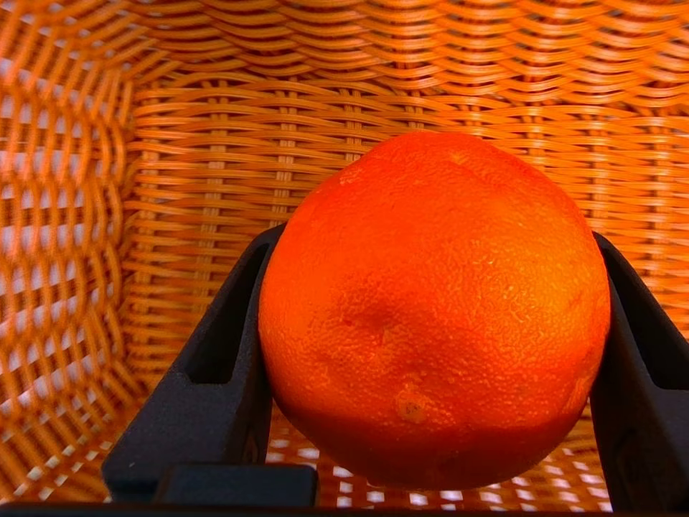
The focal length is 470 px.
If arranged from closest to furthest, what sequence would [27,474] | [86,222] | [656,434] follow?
[656,434], [27,474], [86,222]

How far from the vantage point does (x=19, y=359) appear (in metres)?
0.151

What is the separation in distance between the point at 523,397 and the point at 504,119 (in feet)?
0.438

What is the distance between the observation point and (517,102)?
0.175 m

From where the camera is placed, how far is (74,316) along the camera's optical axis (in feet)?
0.554

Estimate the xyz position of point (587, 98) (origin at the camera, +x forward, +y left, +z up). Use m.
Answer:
(0.170, -0.093, 0.061)

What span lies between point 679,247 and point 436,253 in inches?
6.10

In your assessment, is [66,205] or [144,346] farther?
[144,346]

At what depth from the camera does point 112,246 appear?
0.181 metres

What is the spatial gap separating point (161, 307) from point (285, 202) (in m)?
0.063

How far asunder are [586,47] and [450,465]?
0.138m

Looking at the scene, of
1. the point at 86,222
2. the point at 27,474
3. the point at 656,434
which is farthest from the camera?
the point at 86,222

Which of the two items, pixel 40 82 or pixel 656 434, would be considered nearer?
pixel 656 434

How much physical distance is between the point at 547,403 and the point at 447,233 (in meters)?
0.032

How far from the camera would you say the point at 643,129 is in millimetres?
172

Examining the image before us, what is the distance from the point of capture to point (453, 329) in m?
0.069

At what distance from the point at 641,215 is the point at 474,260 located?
0.142 metres

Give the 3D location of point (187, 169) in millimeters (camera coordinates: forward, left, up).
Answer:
(183, 59, 34)

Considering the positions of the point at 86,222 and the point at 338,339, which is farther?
the point at 86,222

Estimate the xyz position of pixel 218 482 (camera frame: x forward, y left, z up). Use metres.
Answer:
(0.061, 0.016, -0.029)

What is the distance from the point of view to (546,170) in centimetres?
17.4

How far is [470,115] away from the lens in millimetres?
176

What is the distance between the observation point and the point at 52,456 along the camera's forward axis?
151 millimetres
